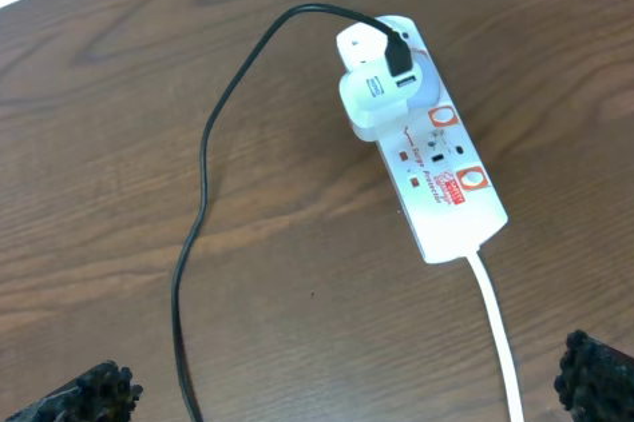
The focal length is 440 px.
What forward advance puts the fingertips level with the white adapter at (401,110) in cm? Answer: 24.1
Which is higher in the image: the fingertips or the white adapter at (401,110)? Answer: the white adapter at (401,110)
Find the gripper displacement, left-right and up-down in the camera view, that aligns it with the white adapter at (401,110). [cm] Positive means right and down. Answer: 5.0, -2.1
